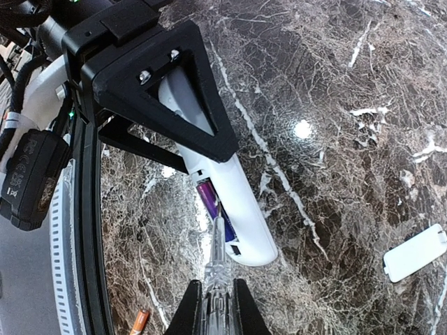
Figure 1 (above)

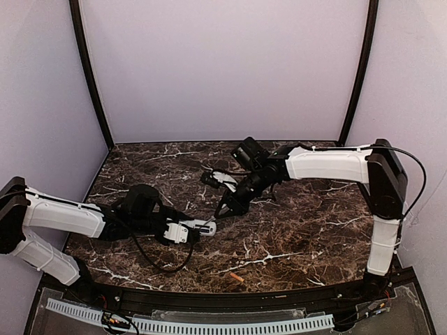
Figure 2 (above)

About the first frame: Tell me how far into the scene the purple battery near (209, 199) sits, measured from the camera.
15.0 centimetres

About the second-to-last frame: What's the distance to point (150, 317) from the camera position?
21.2 centimetres

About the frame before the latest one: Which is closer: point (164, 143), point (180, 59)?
point (180, 59)

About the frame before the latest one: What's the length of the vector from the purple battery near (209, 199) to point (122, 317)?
19.8 centimetres

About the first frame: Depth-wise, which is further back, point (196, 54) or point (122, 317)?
point (122, 317)

